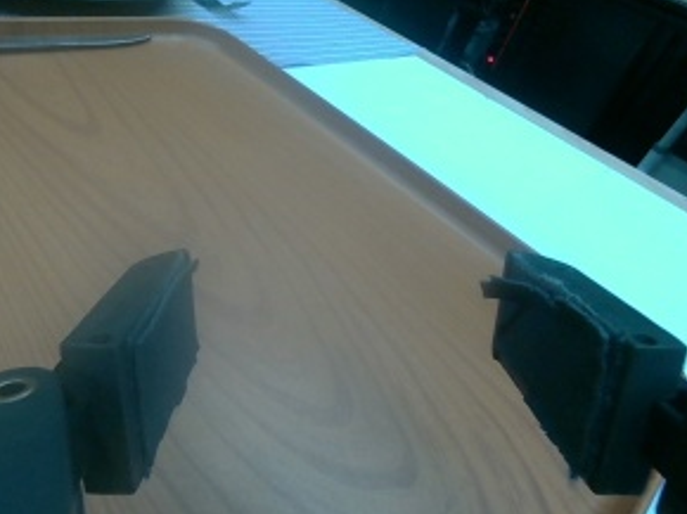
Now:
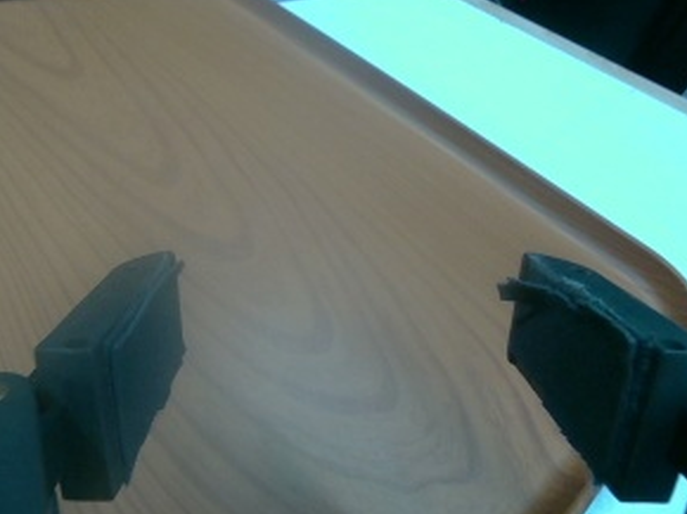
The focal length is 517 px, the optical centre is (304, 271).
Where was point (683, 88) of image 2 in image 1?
[638, 161]
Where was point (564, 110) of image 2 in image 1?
[547, 184]
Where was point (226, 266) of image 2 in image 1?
[243, 329]
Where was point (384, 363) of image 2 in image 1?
[398, 431]
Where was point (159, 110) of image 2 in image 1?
[174, 168]
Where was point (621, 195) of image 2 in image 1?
[603, 268]
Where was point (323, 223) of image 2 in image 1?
[334, 288]
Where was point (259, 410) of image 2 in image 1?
[281, 478]
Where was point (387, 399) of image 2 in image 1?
[402, 467]
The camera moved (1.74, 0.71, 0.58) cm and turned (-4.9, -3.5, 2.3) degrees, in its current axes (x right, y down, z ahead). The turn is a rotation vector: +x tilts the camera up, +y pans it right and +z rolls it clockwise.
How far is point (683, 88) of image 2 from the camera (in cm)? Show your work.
Same point in image 1: (638, 161)
Lens distortion: small
Without the rotation = (638, 161) rotated by (4.9, 3.5, -2.3) degrees = (688, 93)
Parallax in x = 688 − 683 = 5 px, too small to triangulate
Estimated depth ≈ 138.8 cm
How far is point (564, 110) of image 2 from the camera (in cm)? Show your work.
Same point in image 1: (547, 184)
Lens distortion: small
Without the rotation = (547, 184) rotated by (4.9, 3.5, -2.3) degrees = (587, 123)
Parallax in x = 587 − 564 = 23 px
Pixels from centre = 587 − 304 = 283 px
Depth = (focal length × move right − pixels from centre × move ahead) ÷ parallax = (517 × 1.74 − 283 × 0.58) ÷ 23 = (899.58 − 164.14) ÷ 23 = 735.44 ÷ 23 = 32.0 cm
